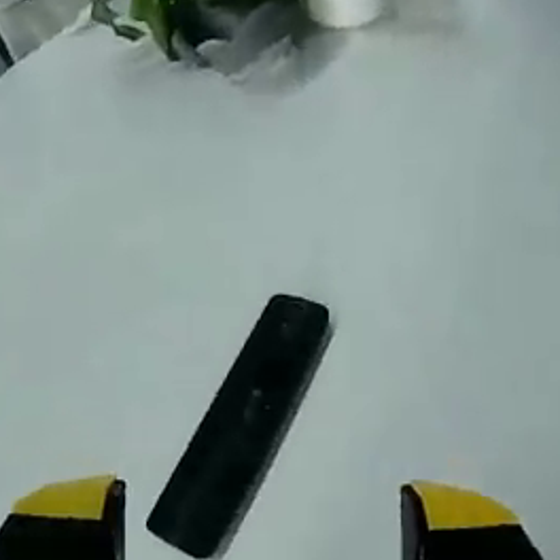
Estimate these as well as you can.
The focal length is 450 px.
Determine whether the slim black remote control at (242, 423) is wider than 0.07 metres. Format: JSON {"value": false}
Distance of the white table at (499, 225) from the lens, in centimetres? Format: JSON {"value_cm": 27.8}
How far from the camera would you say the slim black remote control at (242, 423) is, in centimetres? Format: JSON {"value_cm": 22.5}
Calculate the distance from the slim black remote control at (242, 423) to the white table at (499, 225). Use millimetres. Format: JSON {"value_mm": 211}
